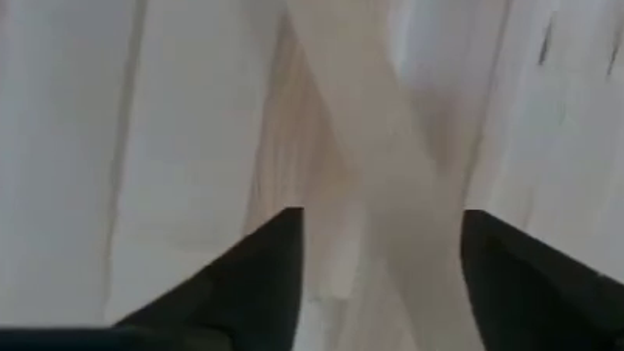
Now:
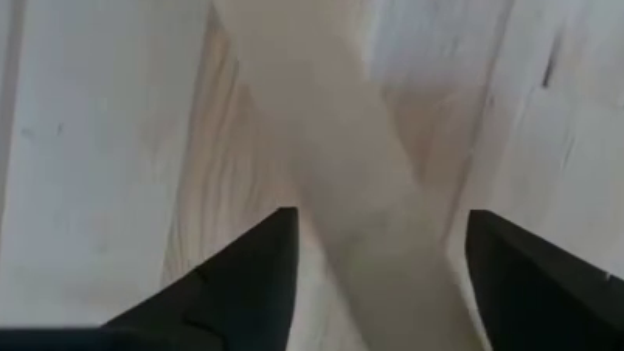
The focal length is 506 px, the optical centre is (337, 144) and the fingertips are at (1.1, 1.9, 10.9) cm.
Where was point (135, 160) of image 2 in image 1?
[223, 133]
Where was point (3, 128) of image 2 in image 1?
[123, 113]
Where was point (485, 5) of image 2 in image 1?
[491, 3]
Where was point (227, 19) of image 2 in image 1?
[295, 21]
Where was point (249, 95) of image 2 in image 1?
[312, 78]
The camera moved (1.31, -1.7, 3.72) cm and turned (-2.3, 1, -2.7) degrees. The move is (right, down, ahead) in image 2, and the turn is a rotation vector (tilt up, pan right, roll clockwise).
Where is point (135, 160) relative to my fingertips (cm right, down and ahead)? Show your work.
Same point in image 1: (223, 133)
Lens distortion: small
Corrected for the turn = (223, 133) rotated by (2.3, -1, 2.7) degrees = (215, 107)
Shift in x = 215 - 135 = 80 px
Pixels from centre = 215 - 337 = -122 px
Depth = (focal length * move right - pixels from centre * move ahead) / shift = (506 * 1.31 - (-122) * 3.72) / 80 = (662.86 - (-453.84)) / 80 = 1116.7 / 80 = 14.0 cm
Right of the camera = (x - centre x) * depth / focal length = (135 - 337) * 14.0 / 506 = -5.6 cm
Down from the camera = (y - centre y) * depth / focal length = (160 - 144) * 14.0 / 506 = 0.4 cm
From the fingertips = (right, down, depth) - fingertips = (-5.6, 0.4, 14.0) - (1.1, 1.9, 10.9) = (-6.7, -1.5, 3.1) cm
Between the fingers? no
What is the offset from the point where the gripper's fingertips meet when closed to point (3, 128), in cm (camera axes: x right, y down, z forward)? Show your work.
Same point in image 1: (123, 113)
Lens distortion: small
Corrected for the turn = (123, 113) rotated by (2.3, -1, 2.7) degrees = (114, 82)
Shift in x = 114 - 3 = 111 px
Pixels from centre = 114 - 337 = -223 px
Depth = (focal length * move right - pixels from centre * move ahead) / shift = (506 * 1.31 - (-223) * 3.72) / 111 = (662.86 - (-829.56)) / 111 = 1492.42 / 111 = 13.4 cm
Right of the camera = (x - centre x) * depth / focal length = (3 - 337) * 13.4 / 506 = -8.8 cm
Down from the camera = (y - centre y) * depth / focal length = (128 - 144) * 13.4 / 506 = -0.4 cm
From the fingertips = (right, down, depth) - fingertips = (-8.8, -0.4, 13.4) - (1.1, 1.9, 10.9) = (-9.9, -2.3, 2.5) cm
Between the fingers? no
